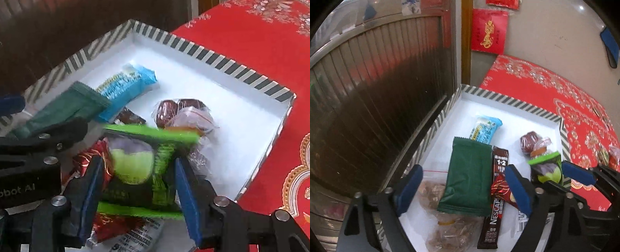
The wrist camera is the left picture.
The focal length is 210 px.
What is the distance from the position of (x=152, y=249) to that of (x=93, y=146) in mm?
101

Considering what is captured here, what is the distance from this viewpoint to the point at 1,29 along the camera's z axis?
0.905ft

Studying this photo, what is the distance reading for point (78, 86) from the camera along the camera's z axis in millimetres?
200

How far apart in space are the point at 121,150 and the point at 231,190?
0.098m

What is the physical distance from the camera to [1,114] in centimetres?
15.7

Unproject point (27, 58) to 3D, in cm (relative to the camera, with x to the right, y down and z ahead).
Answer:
(-25.3, -13.3, 35.0)

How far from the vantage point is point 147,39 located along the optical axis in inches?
10.11

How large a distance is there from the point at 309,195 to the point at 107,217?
170 millimetres

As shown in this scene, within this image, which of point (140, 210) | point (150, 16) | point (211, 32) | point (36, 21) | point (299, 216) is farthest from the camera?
point (150, 16)

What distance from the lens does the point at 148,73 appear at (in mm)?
216

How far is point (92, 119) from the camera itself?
0.184m

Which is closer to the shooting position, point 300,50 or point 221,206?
point 221,206

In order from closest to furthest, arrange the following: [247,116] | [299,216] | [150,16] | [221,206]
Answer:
1. [221,206]
2. [299,216]
3. [247,116]
4. [150,16]

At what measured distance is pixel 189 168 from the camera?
0.344 feet

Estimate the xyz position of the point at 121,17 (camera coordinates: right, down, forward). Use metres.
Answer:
(-0.078, -0.264, 0.461)

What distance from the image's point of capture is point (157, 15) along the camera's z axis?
1.779 ft

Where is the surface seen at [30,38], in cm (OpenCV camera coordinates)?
(-24.0, -16.8, 33.0)

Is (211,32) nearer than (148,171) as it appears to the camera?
No

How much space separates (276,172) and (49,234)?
6.96 inches

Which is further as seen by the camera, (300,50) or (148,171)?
(300,50)

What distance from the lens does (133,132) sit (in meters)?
0.122

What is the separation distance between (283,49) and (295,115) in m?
0.121

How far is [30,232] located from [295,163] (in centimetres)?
20.4
